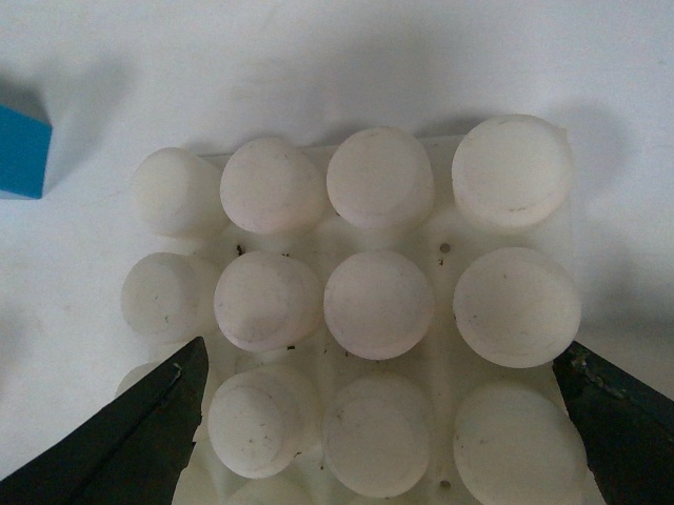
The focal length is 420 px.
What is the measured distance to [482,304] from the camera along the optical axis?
8.3 cm

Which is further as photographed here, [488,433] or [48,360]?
[48,360]

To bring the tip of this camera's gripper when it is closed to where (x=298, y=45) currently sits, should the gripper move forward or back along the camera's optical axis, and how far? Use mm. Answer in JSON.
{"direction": "forward", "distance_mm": 27}

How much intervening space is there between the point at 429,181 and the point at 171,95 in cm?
9.8

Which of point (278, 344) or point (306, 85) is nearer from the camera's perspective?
point (278, 344)

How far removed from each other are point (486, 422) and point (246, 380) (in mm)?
53

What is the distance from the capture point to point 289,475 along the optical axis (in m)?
0.109

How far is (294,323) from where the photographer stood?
99 mm

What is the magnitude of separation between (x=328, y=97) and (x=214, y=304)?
0.224ft

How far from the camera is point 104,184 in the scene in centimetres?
14.8

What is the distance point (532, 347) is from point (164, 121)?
13.0 centimetres

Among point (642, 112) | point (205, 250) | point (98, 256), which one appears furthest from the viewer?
point (98, 256)

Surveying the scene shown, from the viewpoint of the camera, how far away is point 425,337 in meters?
0.103

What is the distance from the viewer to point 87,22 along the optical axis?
15.5 cm

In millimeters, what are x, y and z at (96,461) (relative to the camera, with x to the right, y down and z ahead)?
(-36, 31, 62)

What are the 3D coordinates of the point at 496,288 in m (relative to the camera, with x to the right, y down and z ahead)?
(0.031, 0.006, 0.082)

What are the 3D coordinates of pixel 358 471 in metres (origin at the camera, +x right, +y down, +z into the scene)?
(0.004, 0.045, 0.088)

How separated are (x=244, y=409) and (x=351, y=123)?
8.2cm

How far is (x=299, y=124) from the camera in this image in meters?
0.126

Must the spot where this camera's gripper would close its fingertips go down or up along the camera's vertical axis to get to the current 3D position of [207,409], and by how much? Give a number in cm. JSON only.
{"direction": "down", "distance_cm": 1.9}

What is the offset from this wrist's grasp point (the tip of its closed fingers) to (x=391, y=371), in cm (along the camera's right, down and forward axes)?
(0.6, 0.6, 0.4)

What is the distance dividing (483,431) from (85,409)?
0.134 metres

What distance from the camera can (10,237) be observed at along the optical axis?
6.44 inches

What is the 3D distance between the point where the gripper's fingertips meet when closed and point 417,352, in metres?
0.012

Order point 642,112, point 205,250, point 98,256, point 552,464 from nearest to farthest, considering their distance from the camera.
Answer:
point 552,464, point 642,112, point 205,250, point 98,256

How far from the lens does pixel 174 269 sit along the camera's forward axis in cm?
10.8
